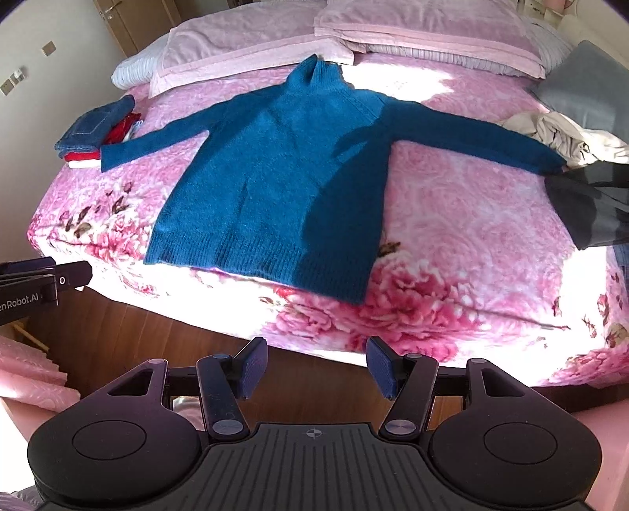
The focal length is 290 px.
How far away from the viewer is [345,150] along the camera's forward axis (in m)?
0.56

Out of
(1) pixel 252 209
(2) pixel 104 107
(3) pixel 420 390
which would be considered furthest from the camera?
(2) pixel 104 107

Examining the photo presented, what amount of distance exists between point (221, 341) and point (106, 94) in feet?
6.80

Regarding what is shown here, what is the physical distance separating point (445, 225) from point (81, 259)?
2.845ft

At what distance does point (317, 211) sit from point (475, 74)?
29.87 inches

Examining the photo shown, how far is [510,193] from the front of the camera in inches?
18.88

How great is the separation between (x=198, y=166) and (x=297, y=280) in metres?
0.38

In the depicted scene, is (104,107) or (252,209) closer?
(252,209)

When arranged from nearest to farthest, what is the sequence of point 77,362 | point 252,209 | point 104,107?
point 252,209
point 104,107
point 77,362

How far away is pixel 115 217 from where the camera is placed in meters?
0.59

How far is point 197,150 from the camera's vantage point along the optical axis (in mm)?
654

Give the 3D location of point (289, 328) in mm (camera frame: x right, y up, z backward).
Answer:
(-51, -112, -579)

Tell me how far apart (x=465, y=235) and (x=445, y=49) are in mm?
681

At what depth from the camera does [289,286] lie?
45.5 cm

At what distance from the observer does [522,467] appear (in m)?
0.04

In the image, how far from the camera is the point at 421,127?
0.58m

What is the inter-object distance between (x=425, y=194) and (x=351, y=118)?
0.28 meters

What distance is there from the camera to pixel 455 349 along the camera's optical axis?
0.48 metres

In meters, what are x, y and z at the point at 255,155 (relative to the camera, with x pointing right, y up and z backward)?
(-0.129, 0.252, -0.594)

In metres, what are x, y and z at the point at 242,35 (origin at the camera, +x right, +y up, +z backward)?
(-0.241, 0.790, -0.721)

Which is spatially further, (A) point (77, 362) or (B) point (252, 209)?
(A) point (77, 362)

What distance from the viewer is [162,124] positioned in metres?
0.76

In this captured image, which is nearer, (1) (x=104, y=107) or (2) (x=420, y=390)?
(2) (x=420, y=390)
